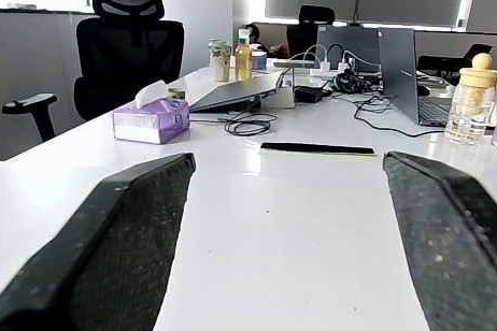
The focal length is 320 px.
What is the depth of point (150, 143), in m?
0.607
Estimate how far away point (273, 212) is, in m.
0.414
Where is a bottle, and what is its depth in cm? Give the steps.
Location: (476, 91)
Edge pixels: (461, 142), (486, 54)
Span in pixels = √((486 − 461)² + (142 − 54)²) = 91 px
Real span ≈ 18.1 cm
Distance = focal length × real span ÷ span in pixels = 320 × 18.1 ÷ 91 = 63.6 cm
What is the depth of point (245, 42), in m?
1.153
